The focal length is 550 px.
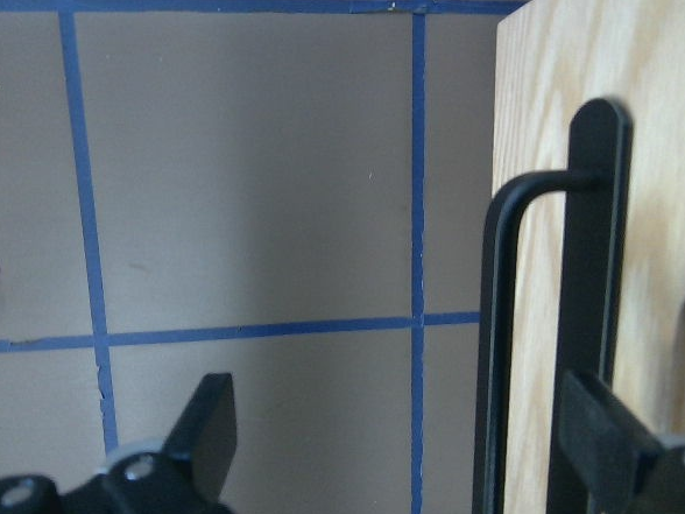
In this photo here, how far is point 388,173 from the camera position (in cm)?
41.1

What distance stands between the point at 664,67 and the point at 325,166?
26.9 centimetres

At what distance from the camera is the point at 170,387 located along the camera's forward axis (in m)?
0.42

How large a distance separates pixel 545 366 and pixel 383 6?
0.29 metres

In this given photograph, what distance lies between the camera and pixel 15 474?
42.3cm

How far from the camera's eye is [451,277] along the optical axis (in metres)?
0.43

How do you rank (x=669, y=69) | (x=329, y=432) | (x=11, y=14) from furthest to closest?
(x=329, y=432), (x=11, y=14), (x=669, y=69)

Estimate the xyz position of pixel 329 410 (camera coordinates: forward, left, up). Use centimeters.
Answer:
(43.9, 1.1, -12.4)

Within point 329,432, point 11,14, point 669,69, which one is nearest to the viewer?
point 669,69

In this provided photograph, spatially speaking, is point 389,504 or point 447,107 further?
point 389,504

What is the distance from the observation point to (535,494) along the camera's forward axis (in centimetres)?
22.3

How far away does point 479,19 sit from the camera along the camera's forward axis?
399 mm

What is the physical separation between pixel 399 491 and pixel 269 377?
0.15 metres

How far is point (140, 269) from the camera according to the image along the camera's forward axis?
15.98 inches

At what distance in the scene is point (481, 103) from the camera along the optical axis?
40.9cm

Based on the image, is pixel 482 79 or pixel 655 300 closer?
pixel 655 300

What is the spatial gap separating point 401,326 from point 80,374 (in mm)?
246

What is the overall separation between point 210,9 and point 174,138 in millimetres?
92

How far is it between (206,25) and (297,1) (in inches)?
2.58

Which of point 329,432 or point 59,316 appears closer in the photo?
point 59,316

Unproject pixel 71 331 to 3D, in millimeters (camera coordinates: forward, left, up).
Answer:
(408, 200, -55)

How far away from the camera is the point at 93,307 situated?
407mm

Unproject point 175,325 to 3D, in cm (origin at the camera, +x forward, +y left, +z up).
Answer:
(41.5, 12.6, -5.2)
